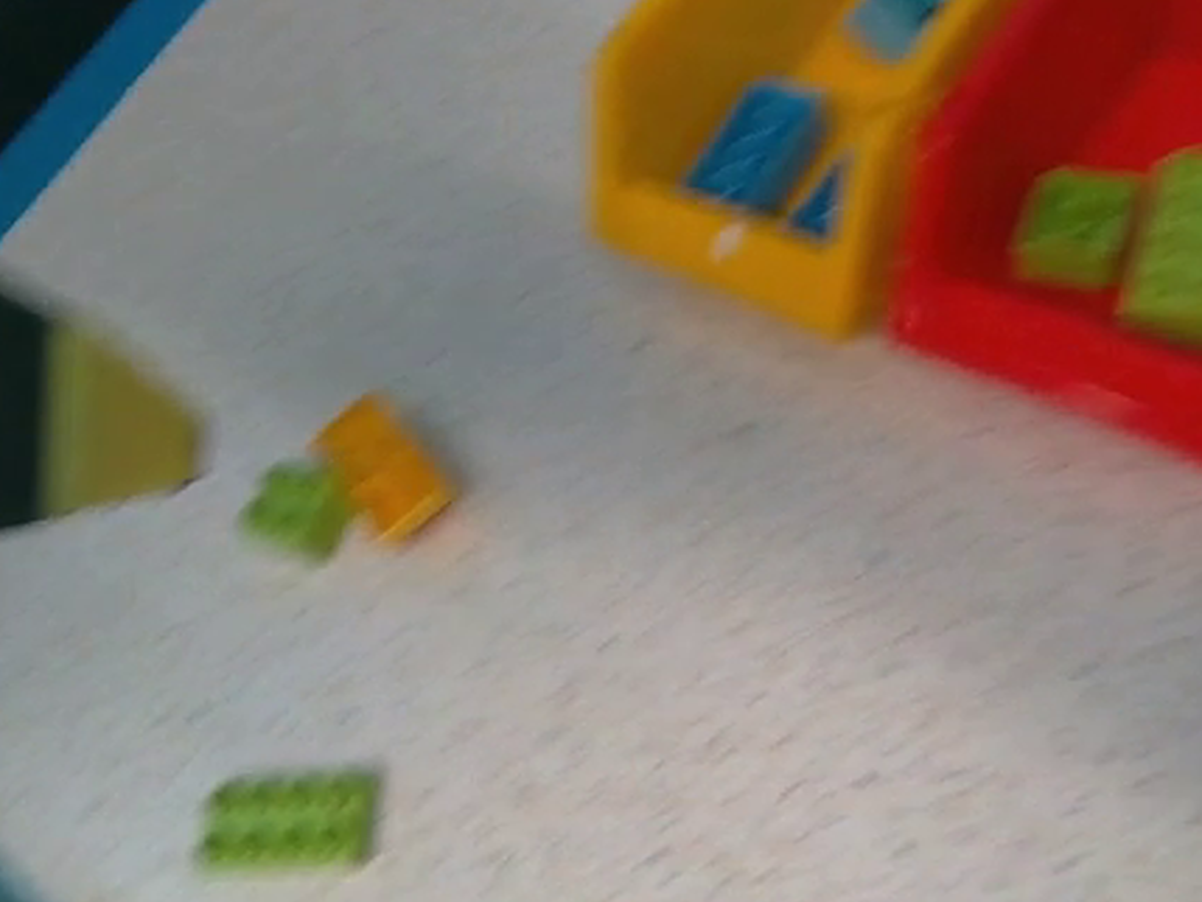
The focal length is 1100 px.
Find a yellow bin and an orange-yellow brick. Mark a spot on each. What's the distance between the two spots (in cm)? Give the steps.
Yellow bin: at (755, 1), depth ≈ 41.7 cm
Orange-yellow brick: at (402, 491), depth ≈ 40.7 cm
Offset across the image ≈ 23.0 cm
Depth offset = 41.7 - 40.7 = 1.0 cm
Total distance = √(offset across the image² + depth offset²) = √(23.0² + 1.0²) = 23.0 cm
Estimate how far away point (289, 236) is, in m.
0.513
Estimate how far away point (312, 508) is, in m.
0.418
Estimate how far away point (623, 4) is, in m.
0.511
